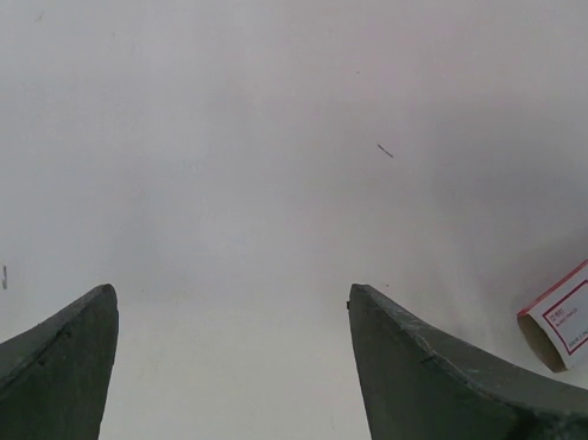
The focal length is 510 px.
The depth of the point at column 219, row 191 is 299 mm.
From the look of it, the point at column 113, row 6 is 327 mm from the camera.
The point at column 432, row 0 sits 392 mm from the camera.
The Euclidean distance from the point at column 113, row 6 to the point at column 12, row 153 measures 120 mm.
